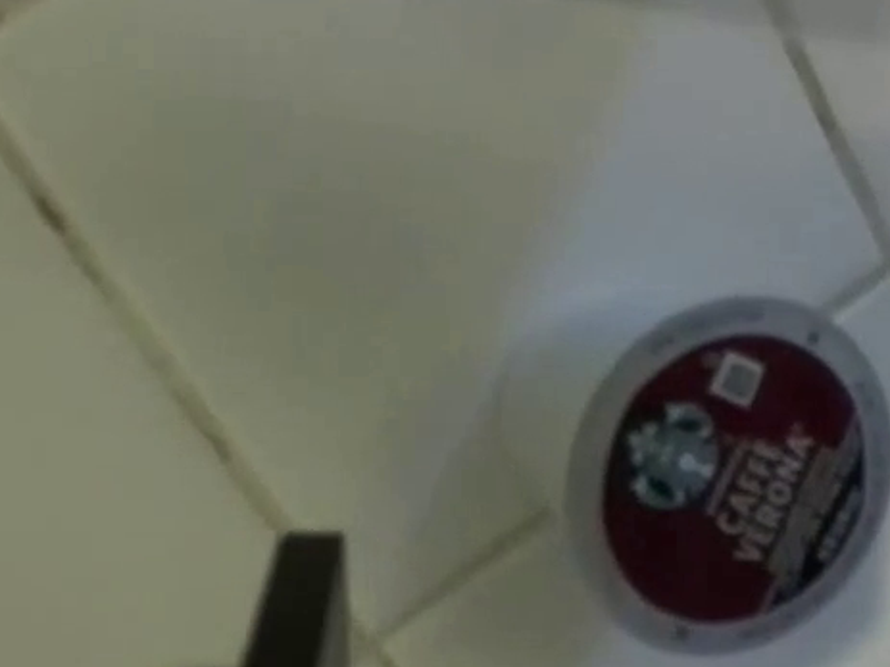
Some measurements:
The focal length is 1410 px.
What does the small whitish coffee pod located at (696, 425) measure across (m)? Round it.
0.05 m
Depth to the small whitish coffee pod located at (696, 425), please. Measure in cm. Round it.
19 cm
